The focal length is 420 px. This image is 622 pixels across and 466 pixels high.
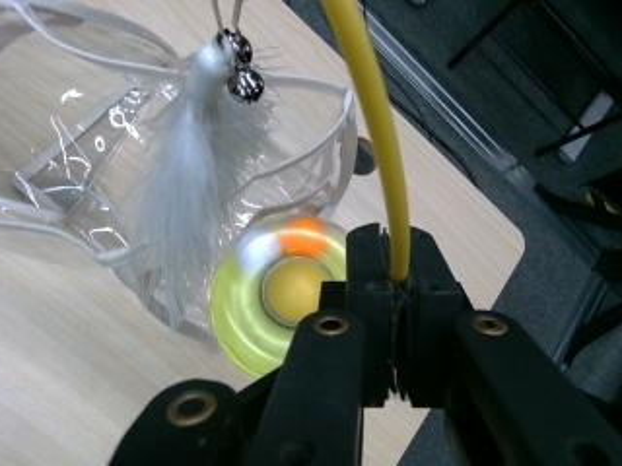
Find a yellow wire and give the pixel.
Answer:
[380, 127]

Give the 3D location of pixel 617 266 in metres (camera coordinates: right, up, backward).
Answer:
(1.012, -0.113, -1.305)

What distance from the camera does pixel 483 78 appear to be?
1.383 metres

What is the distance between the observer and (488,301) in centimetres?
51.5

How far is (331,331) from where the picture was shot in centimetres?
7.3

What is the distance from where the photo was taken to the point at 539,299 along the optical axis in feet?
4.242

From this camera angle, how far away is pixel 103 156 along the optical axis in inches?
17.00

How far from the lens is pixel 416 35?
1348mm

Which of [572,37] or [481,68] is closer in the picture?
[572,37]

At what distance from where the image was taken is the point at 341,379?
0.198ft

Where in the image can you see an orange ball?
(304, 233)

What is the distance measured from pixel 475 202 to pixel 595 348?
1149 mm

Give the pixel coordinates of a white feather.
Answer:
(183, 200)

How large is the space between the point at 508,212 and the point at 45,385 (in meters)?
1.288

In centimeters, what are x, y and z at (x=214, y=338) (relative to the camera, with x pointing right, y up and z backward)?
(-9.5, -10.5, -43.0)

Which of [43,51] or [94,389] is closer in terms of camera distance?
[94,389]

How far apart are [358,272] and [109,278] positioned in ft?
1.268

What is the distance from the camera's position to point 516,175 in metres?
1.351

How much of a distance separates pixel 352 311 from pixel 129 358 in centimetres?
38.4

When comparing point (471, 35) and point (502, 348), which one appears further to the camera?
point (471, 35)
